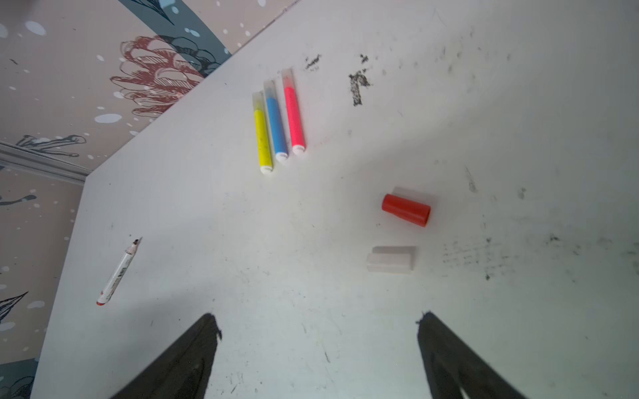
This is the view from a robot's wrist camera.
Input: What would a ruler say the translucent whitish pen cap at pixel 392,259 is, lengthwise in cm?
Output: About 4.1cm.
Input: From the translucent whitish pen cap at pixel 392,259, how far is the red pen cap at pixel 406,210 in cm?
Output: About 4.3cm.
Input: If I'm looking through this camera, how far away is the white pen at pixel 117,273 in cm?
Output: About 40.7cm.
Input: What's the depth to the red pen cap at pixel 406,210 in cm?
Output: About 19.2cm.
